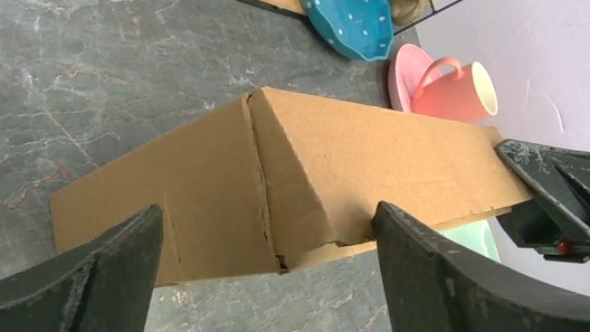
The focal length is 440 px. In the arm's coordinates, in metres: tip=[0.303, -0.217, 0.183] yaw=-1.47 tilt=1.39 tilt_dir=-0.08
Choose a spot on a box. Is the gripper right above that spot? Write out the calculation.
Box: pixel (269, 185)
Where the gripper would land: (267, 215)
Gap right in the image: about -0.005 m
Gap up in the image: about 0.008 m
Image right, in the arm's axes = (cos(yaw), sin(yaw)) = (cos(-1.47), sin(-1.47)) = (0.101, -0.995)
Image up, in the arm's axes = (-sin(yaw), cos(yaw)) = (0.995, 0.101)
Move = gap right * image right + gap up * image up = -0.005 * (0.101, -0.995) + 0.008 * (0.995, 0.101) = (0.007, 0.006) m
New position = tip + move = (0.303, -0.217) + (0.007, 0.006) = (0.310, -0.211) m
Length of the move = sqrt(0.007^2 + 0.006^2) = 0.009 m
Lined up (within 0.02 m)? 0.009 < 0.02, so yes
